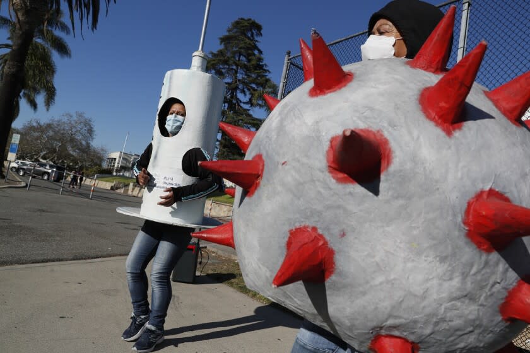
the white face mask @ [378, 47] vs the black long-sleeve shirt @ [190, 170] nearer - The white face mask.
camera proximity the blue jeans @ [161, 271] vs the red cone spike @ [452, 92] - The red cone spike.
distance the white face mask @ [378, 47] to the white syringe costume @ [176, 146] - 1.42 meters.
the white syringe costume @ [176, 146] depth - 2.71 meters.
